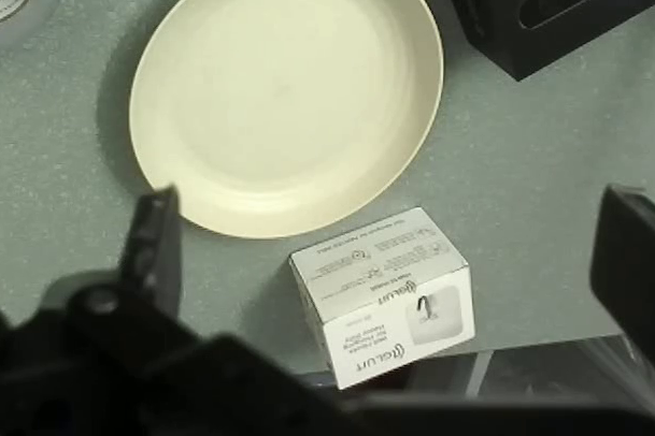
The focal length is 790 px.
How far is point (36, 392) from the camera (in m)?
0.11
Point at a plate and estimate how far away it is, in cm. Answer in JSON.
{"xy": [283, 85], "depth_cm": 62.5}
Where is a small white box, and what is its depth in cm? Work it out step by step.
Pixel: (386, 296)
Edges: (363, 227), (414, 360)
Size in pixels = sqrt((414 - 363)**2 + (360 - 227)**2) = 142 px
Real size ~ 12.3 cm
Depth = focal length * real size / size in pixels = 790 * 12.3 / 142 = 68.4 cm
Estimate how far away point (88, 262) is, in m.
0.67
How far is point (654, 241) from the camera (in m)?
0.14
